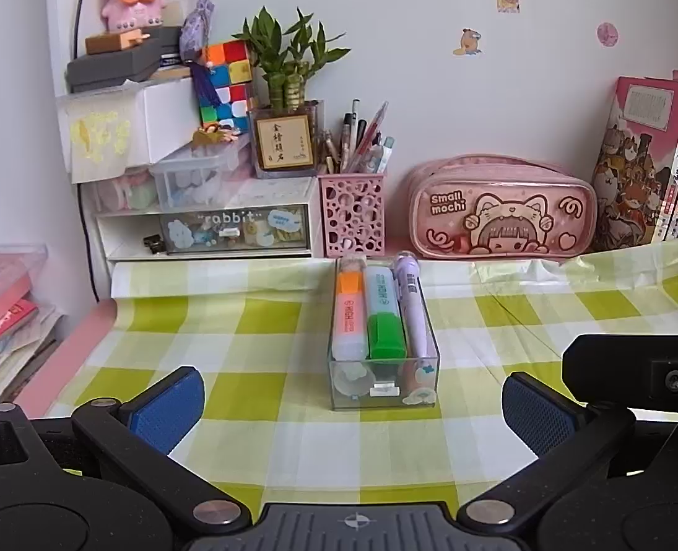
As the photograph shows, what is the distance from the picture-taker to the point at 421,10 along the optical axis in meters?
0.46

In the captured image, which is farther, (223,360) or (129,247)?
(129,247)

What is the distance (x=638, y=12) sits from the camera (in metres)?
0.43

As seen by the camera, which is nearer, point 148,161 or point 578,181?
point 148,161

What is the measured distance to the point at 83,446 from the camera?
0.08 metres

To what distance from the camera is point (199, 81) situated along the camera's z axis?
439 mm

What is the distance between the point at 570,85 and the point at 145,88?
477 mm

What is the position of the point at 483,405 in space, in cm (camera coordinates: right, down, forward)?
(9.9, 9.0, 30.1)

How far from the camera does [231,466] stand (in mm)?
265

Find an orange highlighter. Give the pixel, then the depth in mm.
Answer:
(348, 312), 335 mm

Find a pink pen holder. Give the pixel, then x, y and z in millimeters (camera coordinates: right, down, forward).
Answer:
(353, 213), at (16, -68, 509)

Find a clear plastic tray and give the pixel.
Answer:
(384, 396)

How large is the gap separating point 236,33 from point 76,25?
0.19m

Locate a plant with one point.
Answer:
(290, 62)

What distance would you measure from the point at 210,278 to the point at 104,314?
13.3 cm

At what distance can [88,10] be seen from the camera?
1.206 feet

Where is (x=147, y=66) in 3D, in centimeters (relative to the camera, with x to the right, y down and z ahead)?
(-18.3, -19.7, 38.2)

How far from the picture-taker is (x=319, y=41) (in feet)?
1.51

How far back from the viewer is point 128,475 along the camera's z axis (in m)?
0.07

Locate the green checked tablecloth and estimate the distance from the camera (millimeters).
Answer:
(259, 334), 397 millimeters

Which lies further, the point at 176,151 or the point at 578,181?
the point at 578,181

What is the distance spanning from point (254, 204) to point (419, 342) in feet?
0.69

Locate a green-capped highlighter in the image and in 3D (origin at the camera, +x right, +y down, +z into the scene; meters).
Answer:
(386, 316), at (0.032, 0.028, 0.317)
